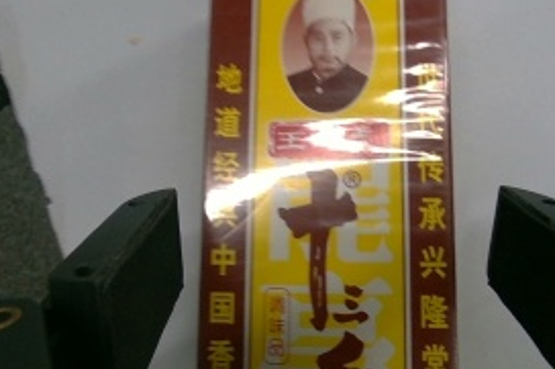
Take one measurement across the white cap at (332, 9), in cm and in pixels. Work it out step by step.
True span ~ 1.3 cm
Edge pixels: (303, 9), (354, 9)
Span in the image = 354 - 303 = 51 px
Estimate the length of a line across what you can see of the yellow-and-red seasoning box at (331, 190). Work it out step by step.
True span ~ 5.7 cm
Edge pixels: (207, 190), (451, 190)
Span in the image = 451 - 207 = 244 px
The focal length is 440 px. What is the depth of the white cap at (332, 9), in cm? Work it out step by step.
Depth = focal length * true span / span in the image = 440 * 1.3 / 51 = 11.2 cm
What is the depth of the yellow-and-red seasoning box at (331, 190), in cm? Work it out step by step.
Depth = focal length * true span / span in the image = 440 * 5.7 / 244 = 10.3 cm
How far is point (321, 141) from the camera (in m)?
0.105
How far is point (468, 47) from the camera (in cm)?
13.1
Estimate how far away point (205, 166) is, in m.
0.106
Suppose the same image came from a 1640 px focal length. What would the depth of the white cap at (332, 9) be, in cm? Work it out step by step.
Depth = focal length * true span / span in the image = 1640 * 1.3 / 51 = 41.8 cm
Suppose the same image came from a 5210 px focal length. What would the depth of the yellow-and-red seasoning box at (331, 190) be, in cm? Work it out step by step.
Depth = focal length * true span / span in the image = 5210 * 5.7 / 244 = 121.7 cm
